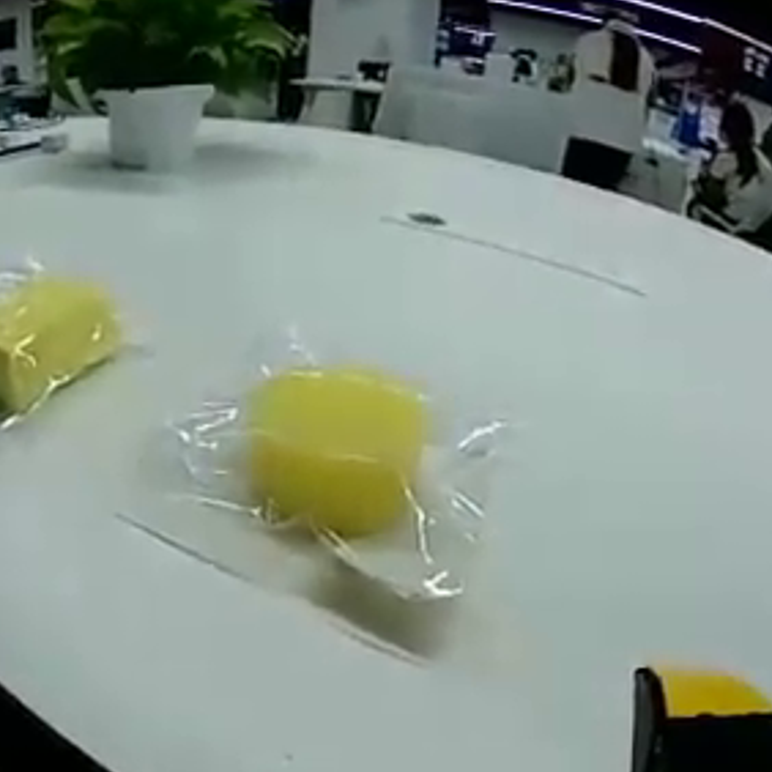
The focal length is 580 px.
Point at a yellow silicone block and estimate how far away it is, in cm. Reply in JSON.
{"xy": [335, 433], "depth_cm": 22.9}
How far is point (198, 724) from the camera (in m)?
0.170
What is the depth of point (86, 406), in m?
0.303
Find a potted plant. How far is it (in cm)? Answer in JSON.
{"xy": [151, 45], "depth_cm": 64.1}
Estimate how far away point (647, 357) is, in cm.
38.8
